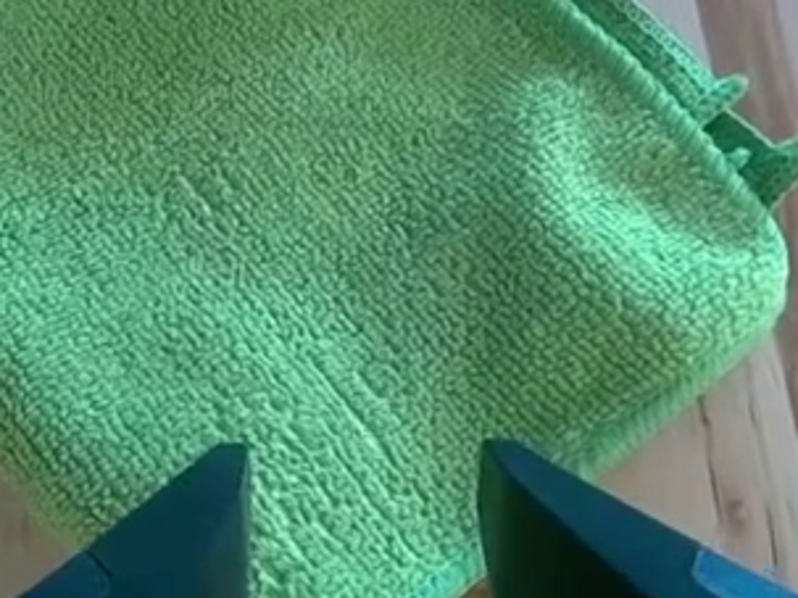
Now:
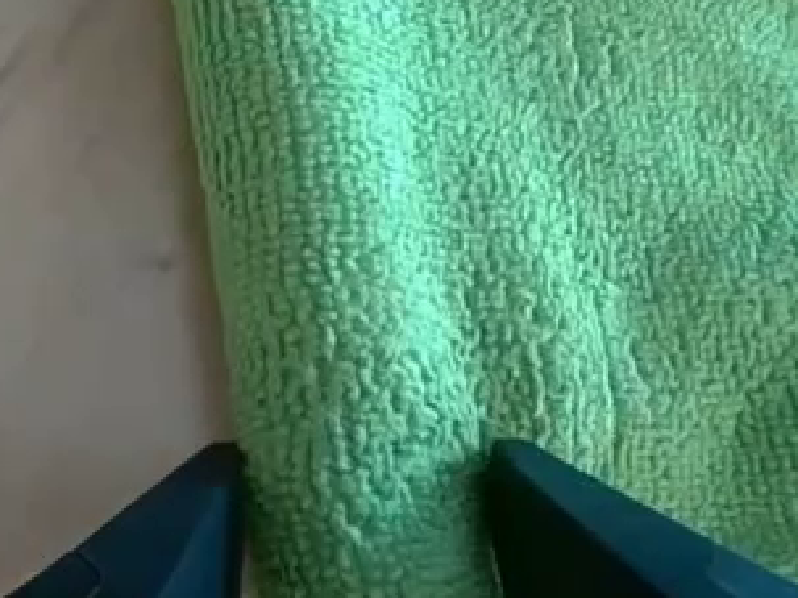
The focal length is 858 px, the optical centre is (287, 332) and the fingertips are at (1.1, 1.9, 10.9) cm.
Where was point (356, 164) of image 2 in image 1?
[79, 428]
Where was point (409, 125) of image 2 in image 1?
[108, 356]
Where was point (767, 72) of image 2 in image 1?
[345, 95]
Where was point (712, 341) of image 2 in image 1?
[414, 332]
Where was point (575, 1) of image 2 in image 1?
[178, 159]
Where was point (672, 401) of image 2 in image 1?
[408, 397]
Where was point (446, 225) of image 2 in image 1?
[174, 395]
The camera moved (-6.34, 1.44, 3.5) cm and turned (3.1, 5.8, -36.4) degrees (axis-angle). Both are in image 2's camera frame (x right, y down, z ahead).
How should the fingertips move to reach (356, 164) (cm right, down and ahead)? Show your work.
In image 1: (79, 428)
Lens distortion: small
Without the rotation = (79, 428) rotated by (-3.1, -5.8, 36.4) degrees = (-43, 301)
Shift in x = -43 - 356 = -399 px
Pixels from centre = -43 - 287 = -330 px
Depth = (focal length * move right - pixels from centre * move ahead) / shift = (858 * (-6.34) - (-330) * 3.5) / (-399) = (-5439.72 - (-1155)) / (-399) = -4284.72 / (-399) = 10.7 cm
Right of the camera = (x - centre x) * depth / focal length = (356 - 287) * 10.7 / 858 = 0.9 cm
Down from the camera = (y - centre y) * depth / focal length = (164 - 332) * 10.7 / 858 = -2.1 cm
From the fingertips = (right, down, depth) - fingertips = (0.9, -2.1, 10.7) - (1.1, 1.9, 10.9) = (-0.2, -4.0, -0.2) cm
Is that point where the fingertips would close? no
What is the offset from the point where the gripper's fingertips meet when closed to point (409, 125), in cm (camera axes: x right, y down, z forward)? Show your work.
In image 1: (108, 356)
Lens distortion: small
Without the rotation = (108, 356) rotated by (-3.1, -5.8, 36.4) degrees = (28, 260)
Shift in x = 28 - 409 = -381 px
Pixels from centre = 28 - 287 = -259 px
Depth = (focal length * move right - pixels from centre * move ahead) / shift = (858 * (-6.34) - (-259) * 3.5) / (-381) = (-5439.72 - (-906.5)) / (-381) = -4533.22 / (-381) = 11.9 cm
Right of the camera = (x - centre x) * depth / focal length = (409 - 287) * 11.9 / 858 = 1.7 cm
Down from the camera = (y - centre y) * depth / focal length = (125 - 332) * 11.9 / 858 = -2.9 cm
From the fingertips = (right, down, depth) - fingertips = (1.7, -2.9, 11.9) - (1.1, 1.9, 10.9) = (0.6, -4.8, 1.0) cm
Is that point where the fingertips would close? no
